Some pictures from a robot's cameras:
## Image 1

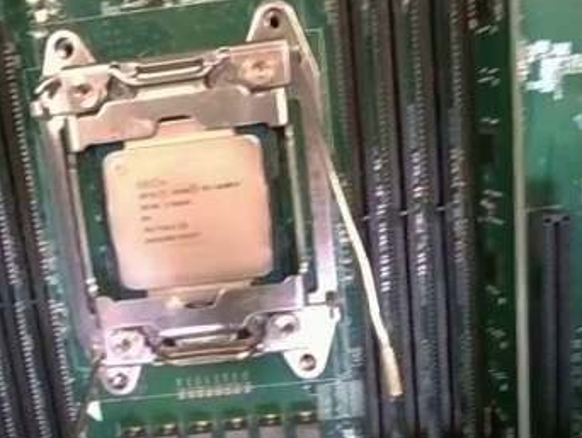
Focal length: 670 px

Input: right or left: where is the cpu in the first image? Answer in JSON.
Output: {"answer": "left"}
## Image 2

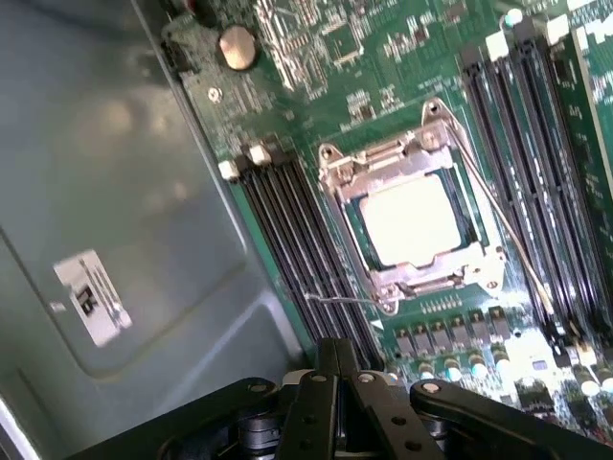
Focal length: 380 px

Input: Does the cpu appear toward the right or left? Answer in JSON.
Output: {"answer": "right"}
